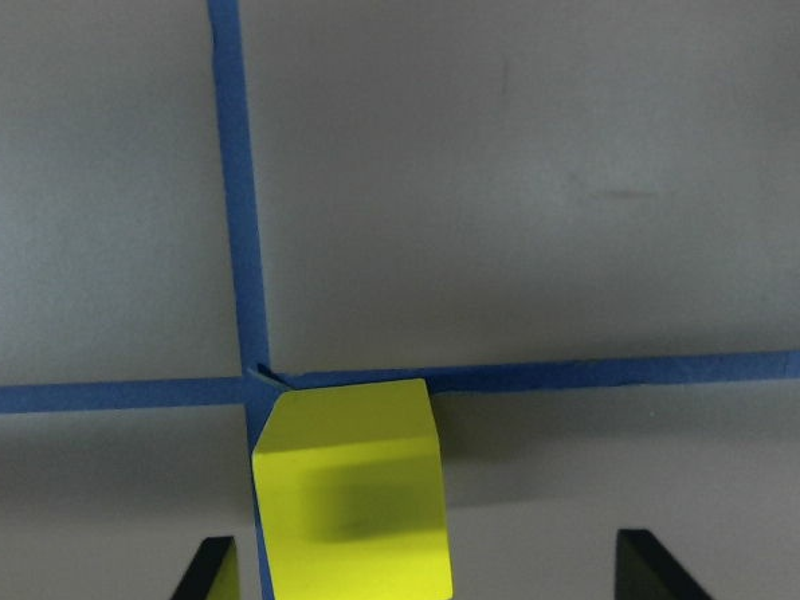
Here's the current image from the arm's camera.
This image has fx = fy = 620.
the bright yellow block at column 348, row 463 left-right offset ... 2 cm left.
